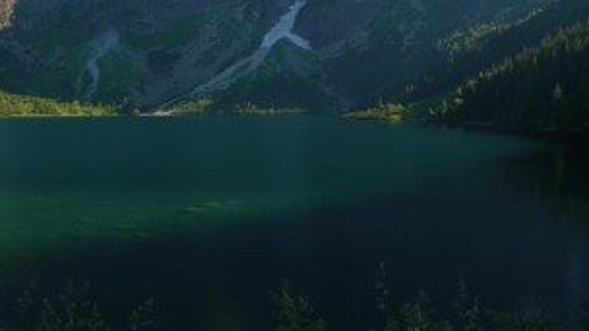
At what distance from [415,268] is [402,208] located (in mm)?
24521

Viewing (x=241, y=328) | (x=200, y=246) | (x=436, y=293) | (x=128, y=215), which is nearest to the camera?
(x=241, y=328)

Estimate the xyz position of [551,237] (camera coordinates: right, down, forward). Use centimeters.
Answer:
(2252, 617, 6726)

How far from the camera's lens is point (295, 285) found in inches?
1999

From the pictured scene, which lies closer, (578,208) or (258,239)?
(258,239)

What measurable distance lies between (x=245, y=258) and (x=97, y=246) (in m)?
13.6

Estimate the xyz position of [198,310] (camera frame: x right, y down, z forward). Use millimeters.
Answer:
(-6459, 9430, 44653)

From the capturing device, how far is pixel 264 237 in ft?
217

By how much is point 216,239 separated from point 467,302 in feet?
82.3

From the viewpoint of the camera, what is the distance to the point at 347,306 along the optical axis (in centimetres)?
4696

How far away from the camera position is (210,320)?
43.1 metres

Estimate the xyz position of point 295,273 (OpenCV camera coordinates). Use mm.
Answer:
(-268, 8241, 53769)

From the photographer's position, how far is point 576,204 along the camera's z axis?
268 ft

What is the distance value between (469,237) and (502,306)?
19.8 metres

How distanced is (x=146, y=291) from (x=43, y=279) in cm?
817

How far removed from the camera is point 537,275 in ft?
181

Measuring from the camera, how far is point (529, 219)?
2944 inches

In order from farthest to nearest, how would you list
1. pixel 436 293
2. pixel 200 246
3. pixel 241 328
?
pixel 200 246
pixel 436 293
pixel 241 328

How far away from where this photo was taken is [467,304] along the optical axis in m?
47.5

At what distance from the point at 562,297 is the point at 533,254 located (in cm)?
1138

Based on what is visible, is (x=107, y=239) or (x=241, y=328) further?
(x=107, y=239)

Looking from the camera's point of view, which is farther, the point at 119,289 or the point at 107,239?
the point at 107,239

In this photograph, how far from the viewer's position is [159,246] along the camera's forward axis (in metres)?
61.1
